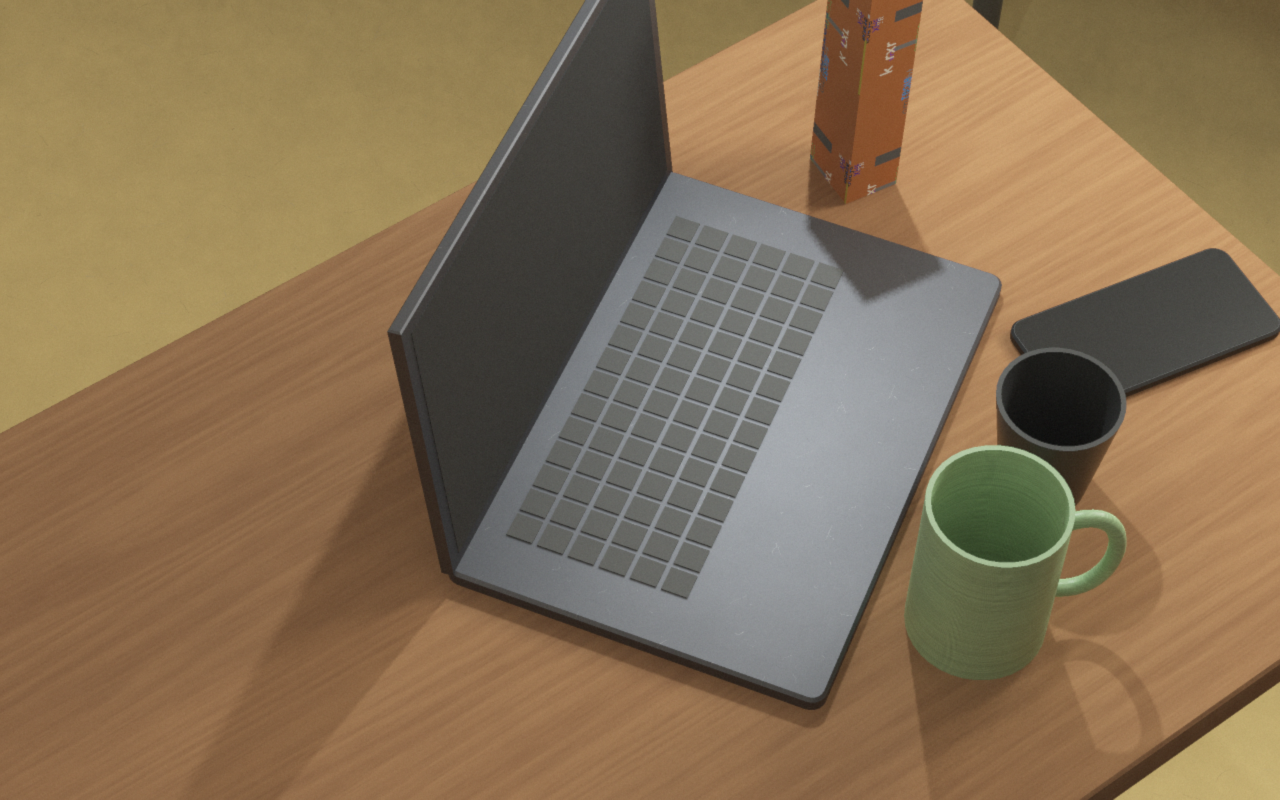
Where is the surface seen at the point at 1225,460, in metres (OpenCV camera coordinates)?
(0.347, 0.036, 1.694)

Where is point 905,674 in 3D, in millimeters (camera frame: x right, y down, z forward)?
(148, 153, 1596)

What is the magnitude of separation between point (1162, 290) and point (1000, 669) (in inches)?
11.95

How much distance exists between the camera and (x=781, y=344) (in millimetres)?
1721

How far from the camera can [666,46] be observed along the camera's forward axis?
2.845 metres

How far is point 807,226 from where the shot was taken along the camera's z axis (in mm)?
1781

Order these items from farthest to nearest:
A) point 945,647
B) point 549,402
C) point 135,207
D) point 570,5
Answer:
point 570,5 > point 135,207 > point 549,402 > point 945,647

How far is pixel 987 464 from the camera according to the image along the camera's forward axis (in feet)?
5.133

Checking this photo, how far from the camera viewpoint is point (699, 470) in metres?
1.662

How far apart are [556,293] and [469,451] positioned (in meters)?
0.124

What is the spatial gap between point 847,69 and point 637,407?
0.245 meters

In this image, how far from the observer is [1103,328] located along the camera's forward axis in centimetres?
174.2

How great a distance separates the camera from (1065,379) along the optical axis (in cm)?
165.4

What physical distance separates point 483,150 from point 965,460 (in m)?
1.270

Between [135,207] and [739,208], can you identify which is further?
[135,207]

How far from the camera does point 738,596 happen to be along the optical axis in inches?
63.39

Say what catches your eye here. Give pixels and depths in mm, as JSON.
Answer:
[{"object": "phone", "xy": [1158, 321], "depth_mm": 1747}, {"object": "mug", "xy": [1001, 524], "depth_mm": 1606}]

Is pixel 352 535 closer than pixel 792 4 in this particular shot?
Yes
